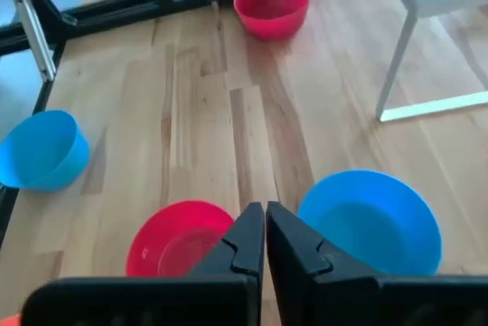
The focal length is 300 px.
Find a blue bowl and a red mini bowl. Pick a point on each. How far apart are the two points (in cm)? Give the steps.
Blue bowl: at (362, 207), depth ~ 31.5 cm
Red mini bowl: at (280, 27), depth ~ 43.7 cm
Gap in the image plane ~ 25.5 cm
Depth gap = 43.7 - 31.5 = 12.2 cm
Distance = sqrt(gap in the image plane**2 + depth gap**2) = sqrt(25.5**2 + 12.2**2) = 28.3 cm
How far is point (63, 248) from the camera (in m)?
0.366
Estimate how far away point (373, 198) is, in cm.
30.7
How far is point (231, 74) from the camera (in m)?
0.451
